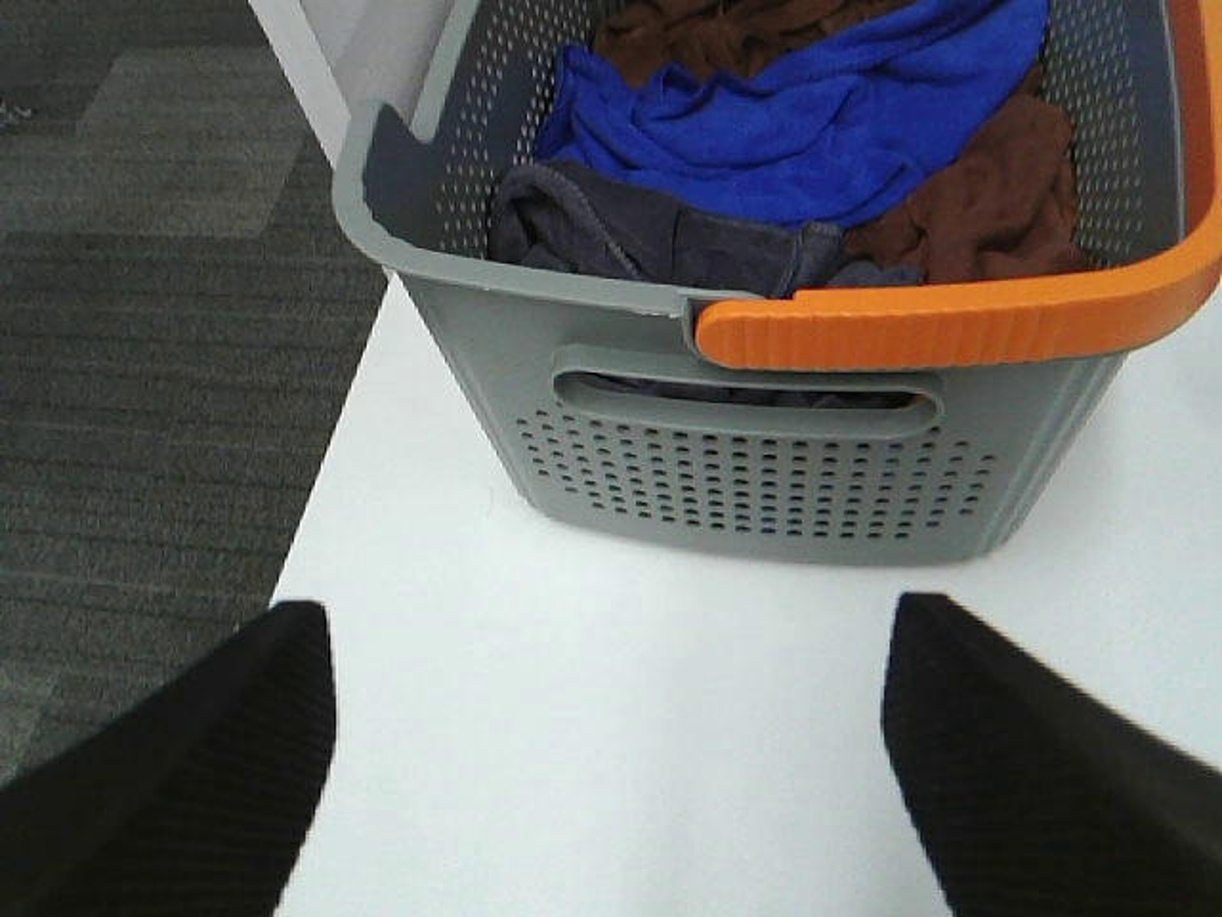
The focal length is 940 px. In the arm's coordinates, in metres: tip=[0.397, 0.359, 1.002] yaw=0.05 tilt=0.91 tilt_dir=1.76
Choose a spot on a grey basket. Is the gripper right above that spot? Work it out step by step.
Grey basket: at (802, 461)
Going straight down, the gripper lands at: (713, 868)
Error right in the picture ≈ 0.042 m
Error up in the picture ≈ 0.119 m
Picture right, in the arm's axes = (cos(yaw), sin(yaw)) = (cos(0.05), sin(0.05)) = (0.999, 0.050)
Picture up, in the arm's axes = (-sin(yaw), cos(yaw)) = (-0.050, 0.999)
Move = error right · picture right + error up · picture up = 0.042 · (0.999, 0.050) + 0.119 · (-0.050, 0.999) = (0.036, 0.121) m
Target = tip + move = (0.397, 0.359) + (0.036, 0.121) = (0.433, 0.480) m
Distance to move = √(0.036² + 0.121²) = 0.126 m
Lined up (within 0.02 m)? 0.126 ≥ 0.02, so no
